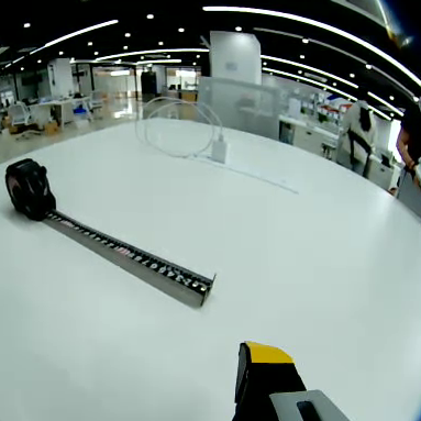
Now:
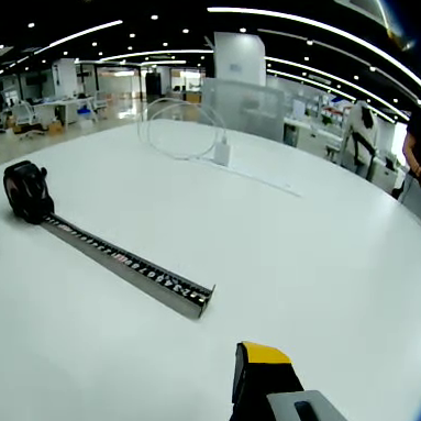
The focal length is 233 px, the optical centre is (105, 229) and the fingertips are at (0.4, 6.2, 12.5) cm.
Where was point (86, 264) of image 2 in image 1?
[89, 258]
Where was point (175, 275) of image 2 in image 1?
[177, 266]
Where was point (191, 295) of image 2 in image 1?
[193, 284]
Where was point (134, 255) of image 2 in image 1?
[136, 248]
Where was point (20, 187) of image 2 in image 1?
[22, 184]
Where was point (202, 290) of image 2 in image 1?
[203, 279]
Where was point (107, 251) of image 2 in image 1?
[110, 244]
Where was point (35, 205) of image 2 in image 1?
[38, 201]
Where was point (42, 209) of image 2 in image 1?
[44, 205]
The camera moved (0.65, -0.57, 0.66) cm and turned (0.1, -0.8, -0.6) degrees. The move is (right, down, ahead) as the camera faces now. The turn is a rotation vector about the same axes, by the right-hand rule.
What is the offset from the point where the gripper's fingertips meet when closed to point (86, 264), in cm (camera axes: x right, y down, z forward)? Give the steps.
Match in image 1: (89, 258)
Lens distortion: small
Corrected for the turn = (89, 258) rotated by (-0.1, 0.8, 0.6) degrees = (92, 258)
Parallax in x = 92 - 86 = 6 px, too small to triangulate
Depth: about 25.3 cm
Right of the camera = (x - centre x) * depth / focal length = (86 - 105) * 25.3 / 233 = -2.1 cm
Down from the camera = (y - centre y) * depth / focal length = (264 - 229) * 25.3 / 233 = 3.8 cm
Offset = (right, down, depth) - fingertips = (-2.1, 3.8, 25.3) - (0.4, 6.2, 12.5) = (-2.5, -2.4, 12.8) cm
Is that point where the fingertips would close? no
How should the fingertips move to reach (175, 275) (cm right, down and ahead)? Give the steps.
Match in image 1: (177, 266)
Lens distortion: small
Corrected for the turn = (177, 266) rotated by (-0.1, 0.8, 0.6) degrees = (180, 267)
Parallax in y = 267 - 275 = -8 px, too small to triangulate
Depth: about 21.1 cm
Right of the camera: about 6.6 cm
Down from the camera: about 4.3 cm
Offset = (right, down, depth) - fingertips = (6.6, 4.3, 21.1) - (0.4, 6.2, 12.5) = (6.2, -1.9, 8.6) cm
Is that point where the fingertips would close? no
